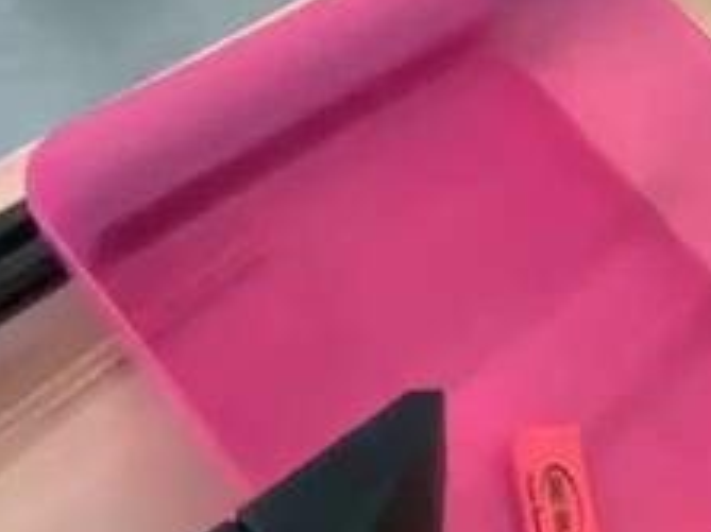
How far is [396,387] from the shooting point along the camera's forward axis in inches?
12.22

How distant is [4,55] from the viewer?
4.565ft

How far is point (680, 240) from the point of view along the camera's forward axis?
0.342m

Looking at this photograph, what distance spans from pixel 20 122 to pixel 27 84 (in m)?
0.056

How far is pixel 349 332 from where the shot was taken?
31.6cm

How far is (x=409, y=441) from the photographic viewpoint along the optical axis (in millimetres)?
92

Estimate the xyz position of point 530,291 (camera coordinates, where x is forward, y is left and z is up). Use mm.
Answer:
(328, -57, -8)

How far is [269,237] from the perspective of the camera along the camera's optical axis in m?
0.327

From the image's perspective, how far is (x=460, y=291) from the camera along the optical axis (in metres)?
0.325

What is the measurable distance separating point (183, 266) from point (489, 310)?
93mm

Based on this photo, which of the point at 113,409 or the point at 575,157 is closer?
the point at 113,409

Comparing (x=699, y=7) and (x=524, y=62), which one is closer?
(x=524, y=62)

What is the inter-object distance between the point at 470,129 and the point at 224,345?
11.1cm

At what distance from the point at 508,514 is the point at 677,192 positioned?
12.6 cm

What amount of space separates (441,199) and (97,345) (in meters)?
0.114

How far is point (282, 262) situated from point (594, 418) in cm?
10.7

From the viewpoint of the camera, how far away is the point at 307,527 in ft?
0.249

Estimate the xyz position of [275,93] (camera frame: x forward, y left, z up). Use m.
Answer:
(0.316, 0.022, 0.051)

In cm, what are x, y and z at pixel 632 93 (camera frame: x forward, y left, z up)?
(33.7, -9.3, 5.8)

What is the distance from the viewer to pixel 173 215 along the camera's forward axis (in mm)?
322

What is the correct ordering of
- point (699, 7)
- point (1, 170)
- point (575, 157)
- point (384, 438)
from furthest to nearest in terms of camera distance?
1. point (699, 7)
2. point (575, 157)
3. point (1, 170)
4. point (384, 438)

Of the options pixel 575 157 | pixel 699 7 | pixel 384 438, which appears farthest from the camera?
pixel 699 7

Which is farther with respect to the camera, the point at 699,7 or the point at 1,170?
the point at 699,7
